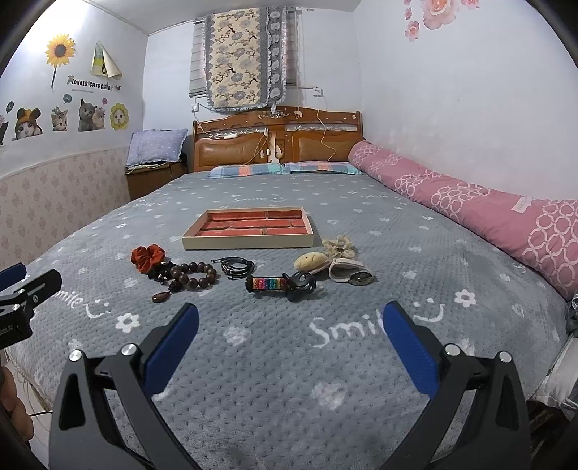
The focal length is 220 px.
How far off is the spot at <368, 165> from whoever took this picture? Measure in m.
roughly 1.638 meters
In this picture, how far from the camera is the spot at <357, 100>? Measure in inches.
roughly 79.6 inches
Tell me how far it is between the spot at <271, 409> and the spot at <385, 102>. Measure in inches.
roughly 80.9 inches
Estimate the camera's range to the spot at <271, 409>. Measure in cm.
roughly 17.9 centimeters
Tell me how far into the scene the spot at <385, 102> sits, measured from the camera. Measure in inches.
roughly 59.5 inches
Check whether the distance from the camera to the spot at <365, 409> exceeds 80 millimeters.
yes
